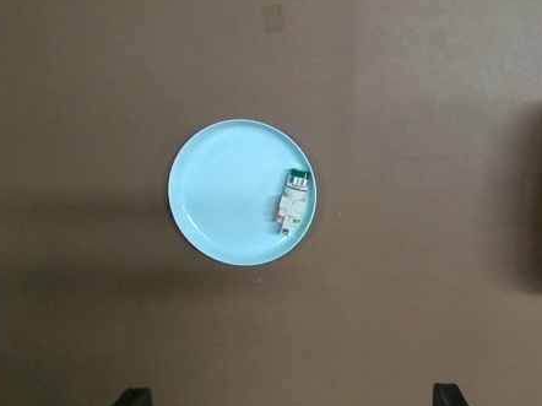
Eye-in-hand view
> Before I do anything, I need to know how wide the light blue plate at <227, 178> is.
0.185m
